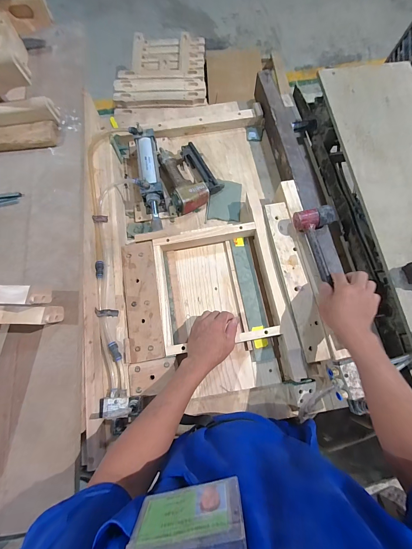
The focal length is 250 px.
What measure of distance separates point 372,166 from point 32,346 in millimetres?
867

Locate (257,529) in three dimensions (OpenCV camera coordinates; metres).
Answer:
(0.044, 0.219, 0.213)

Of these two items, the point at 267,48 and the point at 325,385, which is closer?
the point at 325,385

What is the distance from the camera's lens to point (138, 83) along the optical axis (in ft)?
4.50

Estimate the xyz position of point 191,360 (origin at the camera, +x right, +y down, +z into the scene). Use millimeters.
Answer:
(-29, 172, 494)

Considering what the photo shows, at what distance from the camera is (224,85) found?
1684 millimetres

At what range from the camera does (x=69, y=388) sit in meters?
0.46

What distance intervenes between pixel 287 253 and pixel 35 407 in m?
0.61

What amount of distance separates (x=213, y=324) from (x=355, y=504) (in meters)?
0.34

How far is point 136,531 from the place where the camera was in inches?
8.88

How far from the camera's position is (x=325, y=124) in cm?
71.4

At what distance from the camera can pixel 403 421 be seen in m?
0.35

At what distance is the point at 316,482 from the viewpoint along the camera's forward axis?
0.27 m

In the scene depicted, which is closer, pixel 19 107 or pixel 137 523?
pixel 137 523

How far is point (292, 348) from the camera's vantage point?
21.80 inches

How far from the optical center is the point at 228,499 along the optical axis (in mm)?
239

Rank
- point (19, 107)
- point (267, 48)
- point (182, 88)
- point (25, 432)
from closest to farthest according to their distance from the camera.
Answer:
1. point (25, 432)
2. point (19, 107)
3. point (182, 88)
4. point (267, 48)

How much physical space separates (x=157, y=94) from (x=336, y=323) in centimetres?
146.8

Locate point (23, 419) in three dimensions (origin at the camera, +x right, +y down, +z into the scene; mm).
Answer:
(-322, 256, 439)

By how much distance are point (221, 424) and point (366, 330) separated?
31.8 cm

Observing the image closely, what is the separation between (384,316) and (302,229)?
309 millimetres

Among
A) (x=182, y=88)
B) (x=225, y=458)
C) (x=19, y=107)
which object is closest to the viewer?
(x=225, y=458)

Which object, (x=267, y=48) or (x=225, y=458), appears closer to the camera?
(x=225, y=458)
